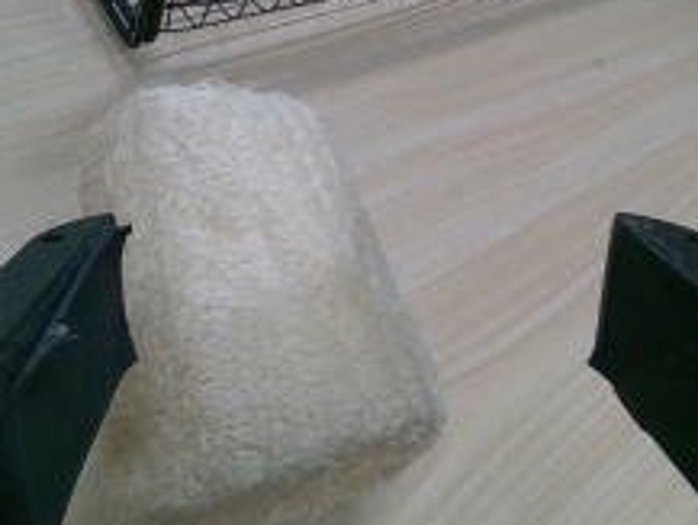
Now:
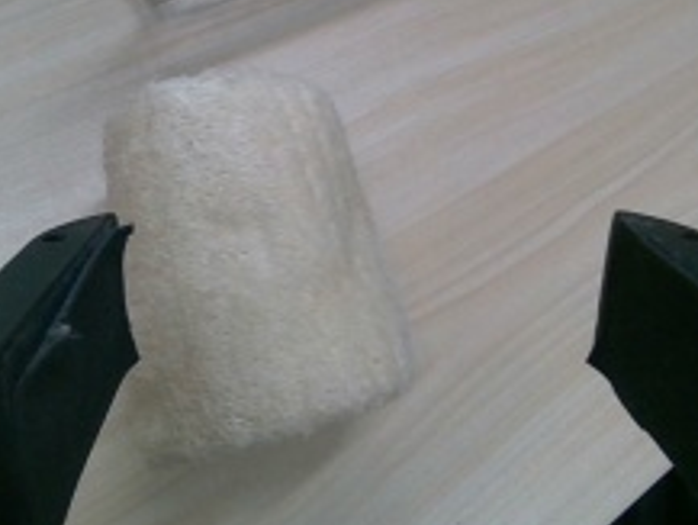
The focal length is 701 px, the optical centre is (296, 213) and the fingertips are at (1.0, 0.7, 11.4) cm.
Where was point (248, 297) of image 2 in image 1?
[252, 308]
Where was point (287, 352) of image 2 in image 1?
[302, 368]
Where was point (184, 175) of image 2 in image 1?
[177, 178]
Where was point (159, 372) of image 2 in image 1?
[143, 404]
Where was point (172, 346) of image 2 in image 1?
[160, 369]
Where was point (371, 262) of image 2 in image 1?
[387, 287]
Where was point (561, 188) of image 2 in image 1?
[562, 258]
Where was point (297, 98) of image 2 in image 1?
[298, 113]
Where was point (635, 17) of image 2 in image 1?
[609, 102]
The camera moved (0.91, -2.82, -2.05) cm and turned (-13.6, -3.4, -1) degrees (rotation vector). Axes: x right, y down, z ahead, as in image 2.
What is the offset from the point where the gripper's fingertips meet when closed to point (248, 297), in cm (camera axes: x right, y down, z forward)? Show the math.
In image 1: (252, 308)
Lens distortion: small
Corrected for the turn = (252, 308) rotated by (13.6, 3.4, 1) degrees = (294, 140)
Parallax in y = 140 - 297 = -157 px
Pixels from centre = 140 - 213 = -73 px
Depth = (focal length * move down - pixels from centre * move ahead) / parallax = (701 * (-2.82) - (-73) * (-2.05)) / (-157) = (-1976.82 - 149.65) / (-157) = -2126.47 / (-157) = 13.5 cm
Right of the camera = (x - centre x) * depth / focal length = (248 - 296) * 13.5 / 701 = -0.9 cm
Down from the camera = (y - centre y) * depth / focal length = (297 - 213) * 13.5 / 701 = 1.6 cm
Offset = (right, down, depth) - fingertips = (-0.9, 1.6, 13.5) - (1.0, 0.7, 11.4) = (-1.9, 0.9, 2.1) cm
Between the fingers? no
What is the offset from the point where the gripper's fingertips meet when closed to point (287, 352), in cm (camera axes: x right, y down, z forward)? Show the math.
In image 1: (302, 368)
Lens distortion: small
Corrected for the turn = (302, 368) rotated by (13.6, 3.4, 1) degrees = (342, 200)
Parallax in y = 200 - 352 = -152 px
Pixels from centre = 200 - 213 = -13 px
Depth = (focal length * move down - pixels from centre * move ahead) / parallax = (701 * (-2.82) - (-13) * (-2.05)) / (-152) = (-1976.82 - 26.65) / (-152) = -2003.47 / (-152) = 13.2 cm
Right of the camera = (x - centre x) * depth / focal length = (287 - 296) * 13.2 / 701 = -0.2 cm
Down from the camera = (y - centre y) * depth / focal length = (352 - 213) * 13.2 / 701 = 2.6 cm
Offset = (right, down, depth) - fingertips = (-0.2, 2.6, 13.2) - (1.0, 0.7, 11.4) = (-1.2, 1.9, 1.8) cm
Between the fingers? no
